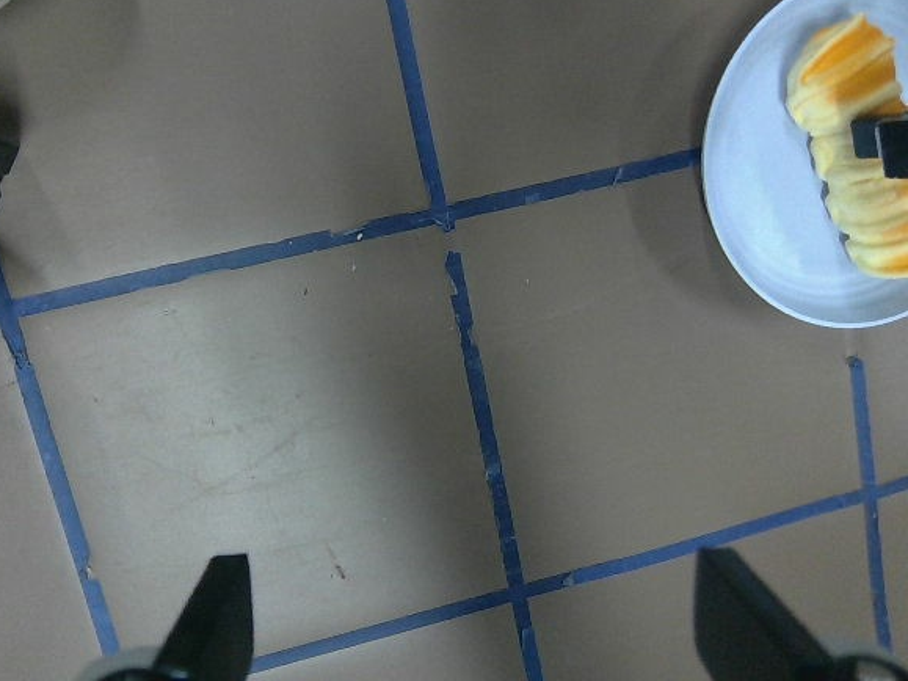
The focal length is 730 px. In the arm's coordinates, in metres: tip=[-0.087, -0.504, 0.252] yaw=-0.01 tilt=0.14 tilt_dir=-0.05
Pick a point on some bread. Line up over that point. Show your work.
Bread: at (835, 156)
Where the gripper would land: (372, 355)
Offset right in the picture ≈ 0.263 m
Offset up in the picture ≈ 0.107 m
Picture right, in the arm's axes = (cos(yaw), sin(yaw)) = (cos(-0.01), sin(-0.01)) = (1.000, -0.010)
Picture up, in the arm's axes = (-sin(yaw), cos(yaw)) = (0.010, 1.000)
Move = offset right * picture right + offset up * picture up = 0.263 * (1.000, -0.010) + 0.107 * (0.010, 1.000) = (0.264, 0.104) m
New position = tip + move = (-0.087, -0.504) + (0.264, 0.104) = (0.177, -0.400) m
Distance to move = sqrt(0.264^2 + 0.104^2) = 0.284 m
Already lined up (within 0.02 m)? 0.284 >= 0.02, so no
